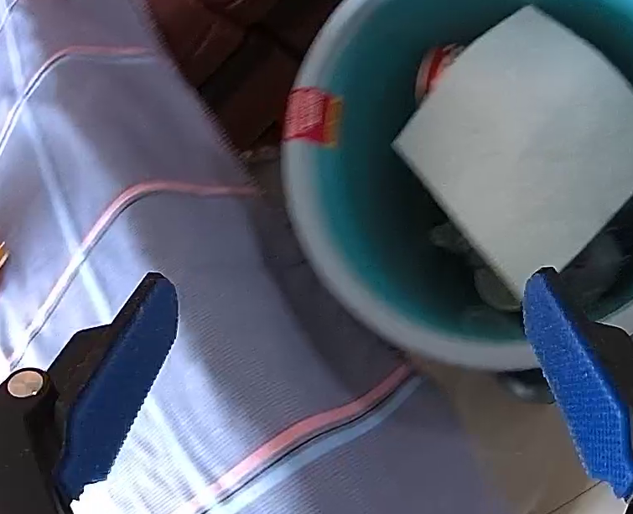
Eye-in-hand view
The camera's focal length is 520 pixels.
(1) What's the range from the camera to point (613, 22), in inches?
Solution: 9.6 in.
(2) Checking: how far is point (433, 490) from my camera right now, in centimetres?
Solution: 19.7 cm.
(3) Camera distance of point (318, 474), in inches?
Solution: 7.6 in.
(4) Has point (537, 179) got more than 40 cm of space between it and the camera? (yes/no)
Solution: No.
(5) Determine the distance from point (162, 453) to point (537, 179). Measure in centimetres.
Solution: 23.9 cm.
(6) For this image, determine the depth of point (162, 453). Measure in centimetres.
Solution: 22.7 cm.
